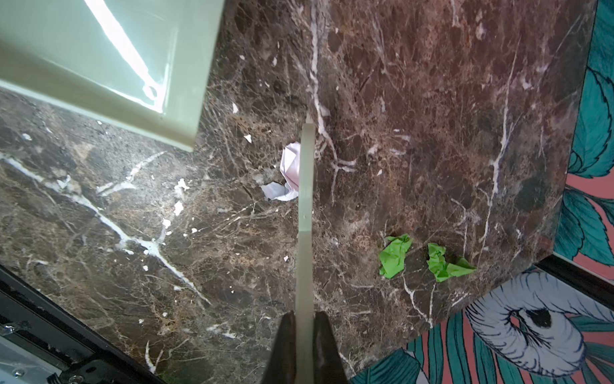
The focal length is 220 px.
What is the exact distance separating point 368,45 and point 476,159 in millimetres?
223

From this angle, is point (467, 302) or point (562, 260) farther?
point (562, 260)

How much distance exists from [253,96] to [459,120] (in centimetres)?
25.7

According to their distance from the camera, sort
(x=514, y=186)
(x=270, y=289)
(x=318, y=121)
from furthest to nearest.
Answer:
(x=514, y=186), (x=270, y=289), (x=318, y=121)

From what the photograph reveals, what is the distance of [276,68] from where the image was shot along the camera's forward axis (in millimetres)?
213

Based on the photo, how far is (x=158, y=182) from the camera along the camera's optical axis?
0.217m

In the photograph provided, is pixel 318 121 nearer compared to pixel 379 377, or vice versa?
pixel 318 121

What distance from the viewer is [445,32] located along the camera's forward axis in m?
0.248

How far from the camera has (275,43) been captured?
20.6 centimetres

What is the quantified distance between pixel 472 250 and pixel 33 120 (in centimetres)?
57.2

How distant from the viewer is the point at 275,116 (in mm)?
227

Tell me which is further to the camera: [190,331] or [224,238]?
[190,331]

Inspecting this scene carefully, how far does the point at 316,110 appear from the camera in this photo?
0.237 m

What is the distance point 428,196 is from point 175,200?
0.322 m

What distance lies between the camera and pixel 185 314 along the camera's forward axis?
0.907ft

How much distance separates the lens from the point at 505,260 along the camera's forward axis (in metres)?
0.437

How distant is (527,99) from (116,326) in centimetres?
58.6

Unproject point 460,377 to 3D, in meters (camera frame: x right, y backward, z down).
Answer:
(0.297, -0.433, 0.335)

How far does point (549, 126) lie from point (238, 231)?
1.519 ft

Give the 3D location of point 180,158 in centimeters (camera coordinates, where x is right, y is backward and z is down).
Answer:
(-12.2, -21.5, -3.0)

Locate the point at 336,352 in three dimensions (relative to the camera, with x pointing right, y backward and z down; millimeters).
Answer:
(9, -71, 48)

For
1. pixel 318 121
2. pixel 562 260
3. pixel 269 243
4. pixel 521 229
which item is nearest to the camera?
pixel 318 121

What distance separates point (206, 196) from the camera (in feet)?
0.769
